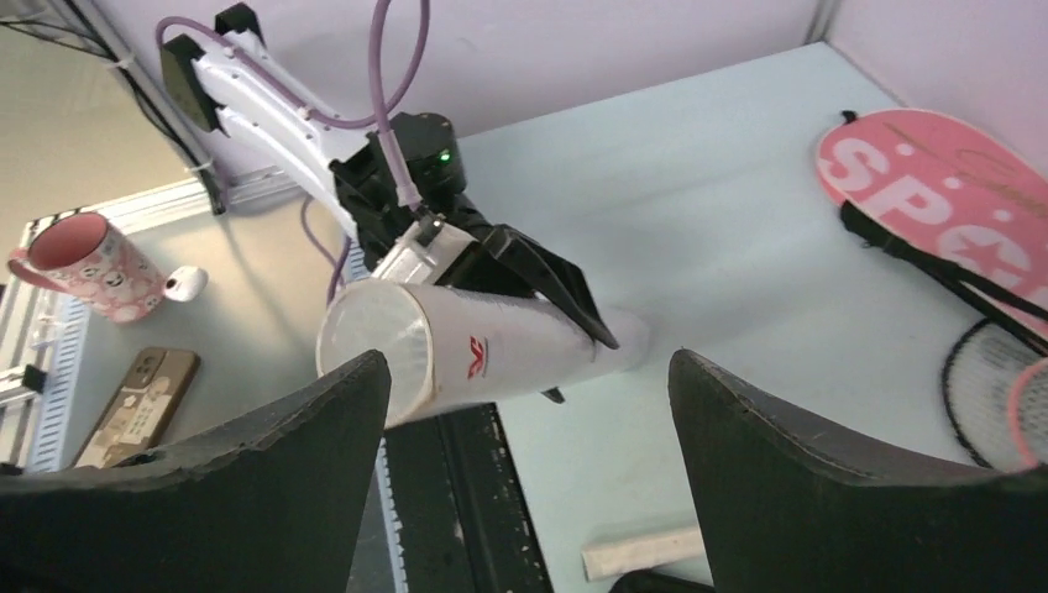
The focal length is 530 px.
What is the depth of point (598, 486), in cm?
52.0
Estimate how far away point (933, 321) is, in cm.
58.7
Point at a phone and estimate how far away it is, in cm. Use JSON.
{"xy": [155, 386], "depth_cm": 60.6}
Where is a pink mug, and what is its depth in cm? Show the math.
Position in the image: (82, 260)
Endpoints: (77, 296), (109, 224)
Size in pixels = √((109 − 77)² + (296 − 224)²) = 79 px
Physical size ≈ 9.2 cm
Distance from the camera = focal length × physical size / size in pixels = 530 × 9.2 / 79 = 61.7 cm
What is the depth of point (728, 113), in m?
0.81
